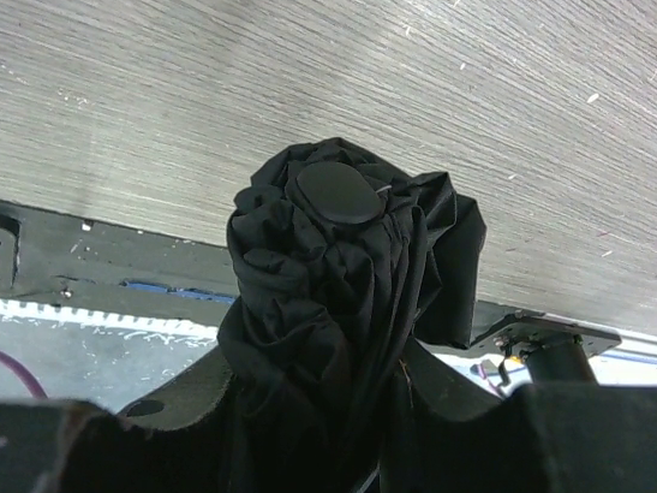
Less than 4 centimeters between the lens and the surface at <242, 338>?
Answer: No.
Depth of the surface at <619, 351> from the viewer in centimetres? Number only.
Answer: 59.5
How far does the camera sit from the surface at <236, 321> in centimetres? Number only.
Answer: 10.1
